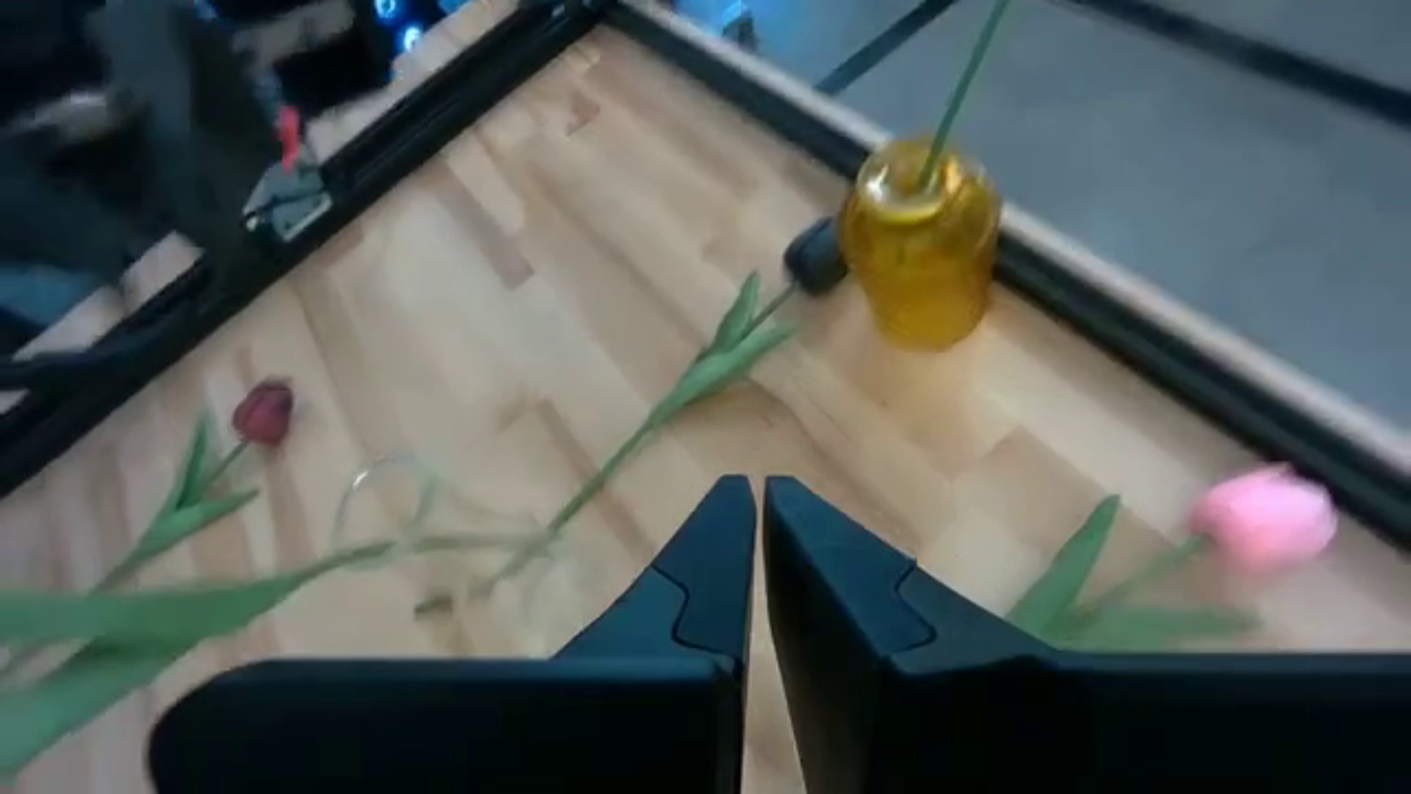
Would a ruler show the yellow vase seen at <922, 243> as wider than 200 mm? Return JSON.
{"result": false}
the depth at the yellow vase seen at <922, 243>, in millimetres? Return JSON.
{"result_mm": 306}
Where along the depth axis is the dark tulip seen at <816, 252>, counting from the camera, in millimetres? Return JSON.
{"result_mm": 391}
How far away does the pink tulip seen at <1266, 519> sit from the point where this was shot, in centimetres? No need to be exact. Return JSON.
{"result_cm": 27}
